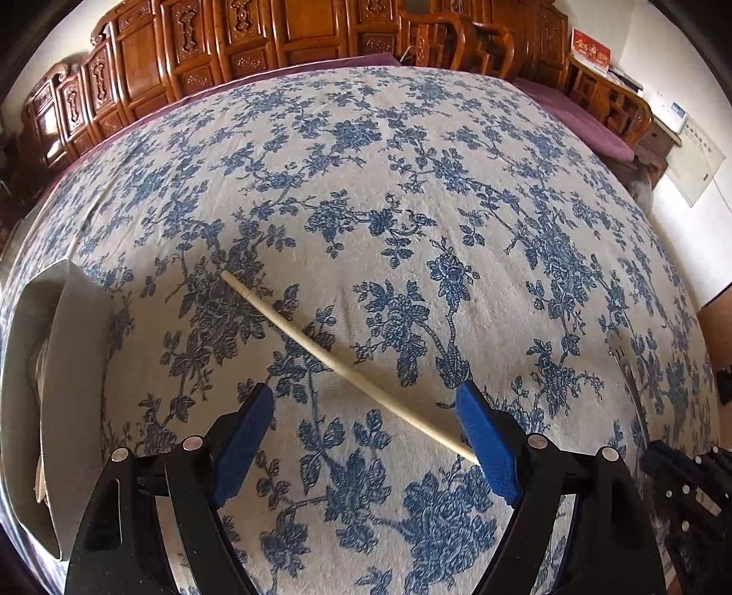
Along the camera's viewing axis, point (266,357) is 138 millimeters out.
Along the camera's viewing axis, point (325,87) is 304 millimeters out.
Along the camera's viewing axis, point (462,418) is 109 millimeters out.
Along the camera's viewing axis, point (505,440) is 74 millimeters out.
